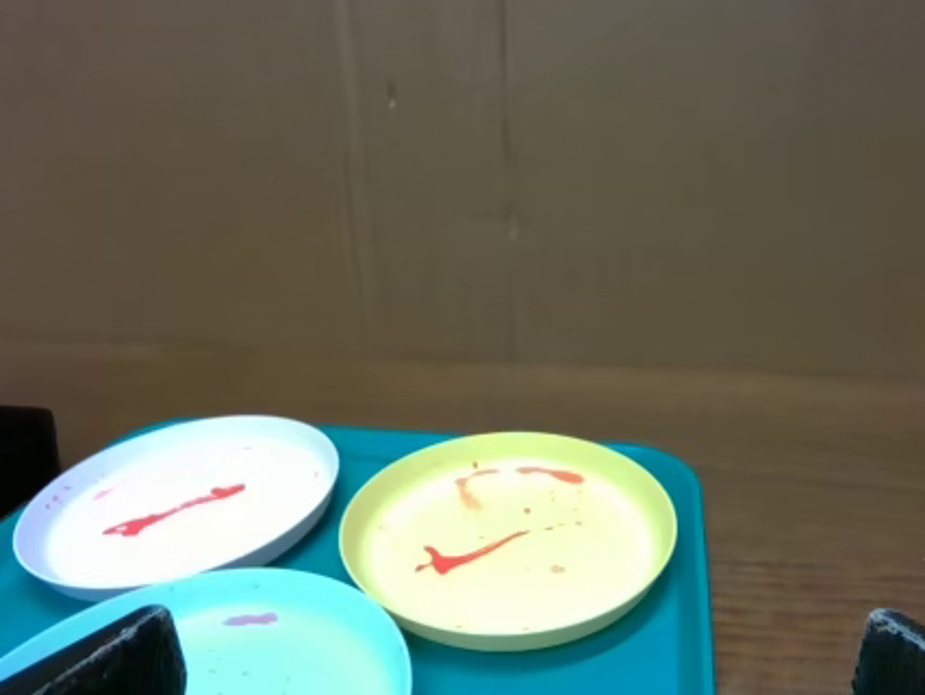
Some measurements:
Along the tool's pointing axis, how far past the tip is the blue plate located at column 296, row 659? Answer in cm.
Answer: 17.2 centimeters.
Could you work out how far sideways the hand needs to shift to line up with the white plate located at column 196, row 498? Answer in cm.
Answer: Left: 20.9 centimeters.
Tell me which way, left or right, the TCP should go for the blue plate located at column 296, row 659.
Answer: Left.
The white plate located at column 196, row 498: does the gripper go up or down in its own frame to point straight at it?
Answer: Down.
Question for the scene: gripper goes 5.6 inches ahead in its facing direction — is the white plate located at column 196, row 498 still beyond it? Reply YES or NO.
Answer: YES.
